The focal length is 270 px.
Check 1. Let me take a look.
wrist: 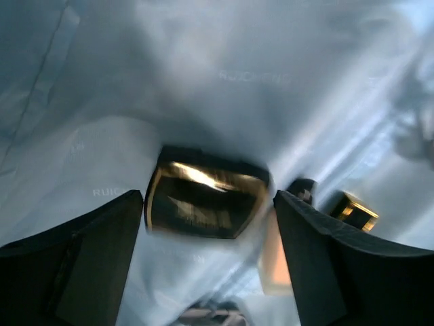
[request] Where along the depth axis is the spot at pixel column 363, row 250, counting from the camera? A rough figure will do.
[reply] 7cm
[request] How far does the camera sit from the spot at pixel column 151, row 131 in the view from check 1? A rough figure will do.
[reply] 17cm
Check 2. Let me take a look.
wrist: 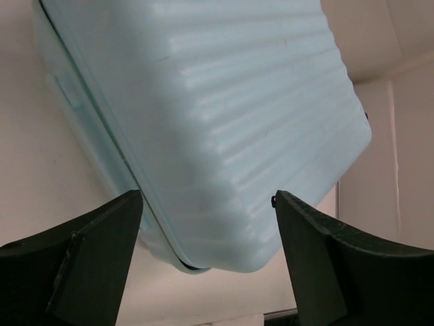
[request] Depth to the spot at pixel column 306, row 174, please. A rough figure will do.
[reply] 34cm
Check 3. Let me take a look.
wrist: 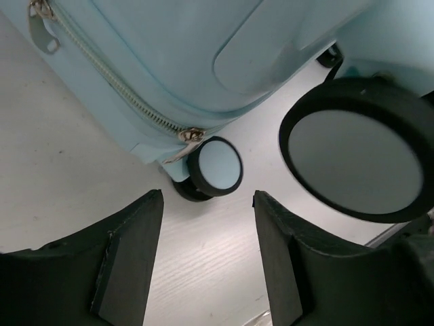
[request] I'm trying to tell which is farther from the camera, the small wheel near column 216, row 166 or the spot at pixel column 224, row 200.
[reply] the spot at pixel column 224, row 200
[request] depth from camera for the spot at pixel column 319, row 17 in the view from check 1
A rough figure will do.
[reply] 16cm
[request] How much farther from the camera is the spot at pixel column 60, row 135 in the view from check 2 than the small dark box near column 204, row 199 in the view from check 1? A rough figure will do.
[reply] 22cm
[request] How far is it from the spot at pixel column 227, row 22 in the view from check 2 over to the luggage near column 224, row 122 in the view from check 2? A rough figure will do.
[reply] 11cm
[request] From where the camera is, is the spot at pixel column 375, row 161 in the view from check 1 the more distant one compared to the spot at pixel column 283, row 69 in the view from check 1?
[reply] yes
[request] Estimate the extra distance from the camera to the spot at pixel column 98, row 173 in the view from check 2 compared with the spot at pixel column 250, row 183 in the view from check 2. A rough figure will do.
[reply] 9cm
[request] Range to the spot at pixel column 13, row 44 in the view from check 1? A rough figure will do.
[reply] 14cm
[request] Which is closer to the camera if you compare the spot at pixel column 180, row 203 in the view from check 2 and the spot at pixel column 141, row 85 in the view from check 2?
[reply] the spot at pixel column 141, row 85 in the view from check 2
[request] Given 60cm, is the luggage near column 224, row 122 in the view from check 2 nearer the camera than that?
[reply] yes
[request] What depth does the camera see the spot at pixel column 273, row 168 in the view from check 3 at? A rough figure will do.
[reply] 33cm
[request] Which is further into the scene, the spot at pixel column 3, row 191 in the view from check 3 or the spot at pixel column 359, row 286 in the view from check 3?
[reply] the spot at pixel column 3, row 191 in the view from check 3
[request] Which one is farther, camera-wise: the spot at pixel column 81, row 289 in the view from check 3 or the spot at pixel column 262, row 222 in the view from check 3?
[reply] the spot at pixel column 262, row 222 in the view from check 3
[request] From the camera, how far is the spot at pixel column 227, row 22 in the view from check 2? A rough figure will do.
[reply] 28cm
